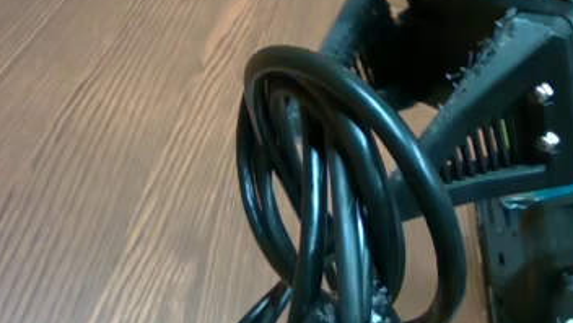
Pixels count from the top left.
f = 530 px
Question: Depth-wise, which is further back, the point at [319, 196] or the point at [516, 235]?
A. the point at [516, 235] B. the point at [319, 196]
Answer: A

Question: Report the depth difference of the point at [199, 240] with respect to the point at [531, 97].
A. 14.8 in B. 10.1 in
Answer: A

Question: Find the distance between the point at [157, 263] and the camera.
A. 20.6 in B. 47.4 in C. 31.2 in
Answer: A

